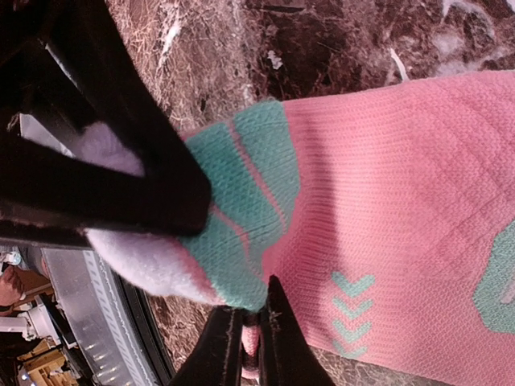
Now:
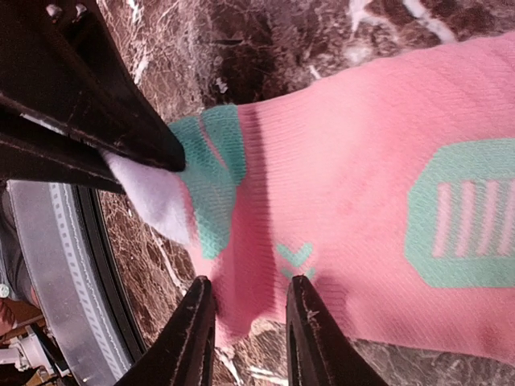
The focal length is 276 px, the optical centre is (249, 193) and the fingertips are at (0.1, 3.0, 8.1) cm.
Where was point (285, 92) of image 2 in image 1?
[356, 80]
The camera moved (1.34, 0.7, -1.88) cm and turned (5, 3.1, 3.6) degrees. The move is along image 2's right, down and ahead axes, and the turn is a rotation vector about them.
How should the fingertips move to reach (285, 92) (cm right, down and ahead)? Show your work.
Same point in image 1: (356, 80)
Lens distortion: too large to triangulate
Depth ≈ 9.9 cm
Right of the camera ≈ 1.3 cm
Down from the camera ≈ -3.8 cm
Offset = (right, down, depth) - fingertips = (1.3, -3.8, 9.9) - (0.1, 3.0, 8.1) = (1.2, -6.8, 1.8) cm
Would closing now pinch that exact spot? no
